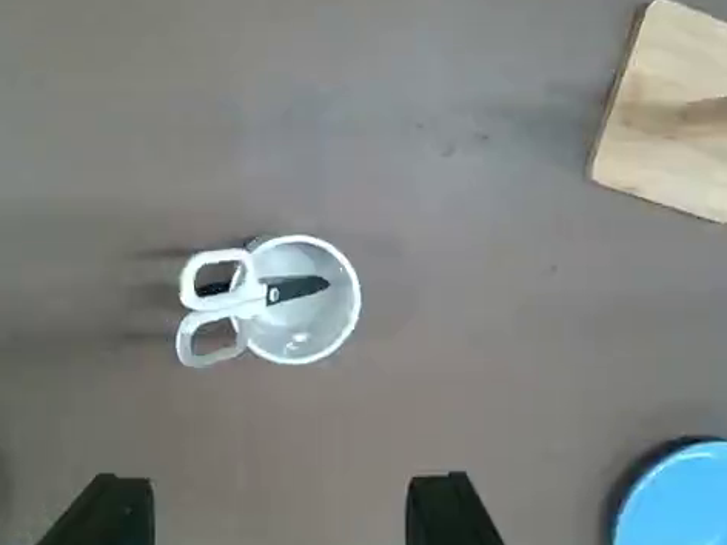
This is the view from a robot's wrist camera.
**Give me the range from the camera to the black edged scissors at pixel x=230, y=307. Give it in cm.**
39.6

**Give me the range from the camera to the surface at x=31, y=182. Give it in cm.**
45.5

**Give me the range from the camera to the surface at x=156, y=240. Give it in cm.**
48.2

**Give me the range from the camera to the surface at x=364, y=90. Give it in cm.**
49.9

